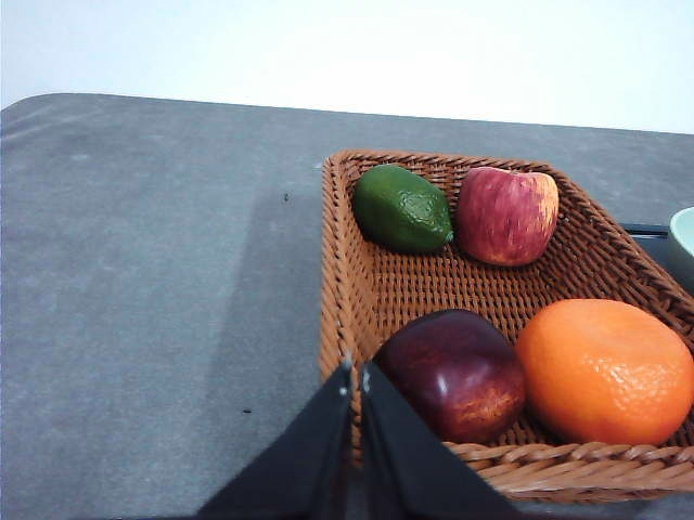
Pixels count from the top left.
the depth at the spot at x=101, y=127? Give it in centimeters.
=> 57.5 centimetres
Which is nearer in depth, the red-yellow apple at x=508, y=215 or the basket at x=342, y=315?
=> the basket
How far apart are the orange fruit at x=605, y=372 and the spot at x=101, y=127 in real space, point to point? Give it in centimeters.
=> 58.2 centimetres
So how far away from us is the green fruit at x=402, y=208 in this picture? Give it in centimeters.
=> 34.6 centimetres
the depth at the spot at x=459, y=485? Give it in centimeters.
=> 7.5 centimetres
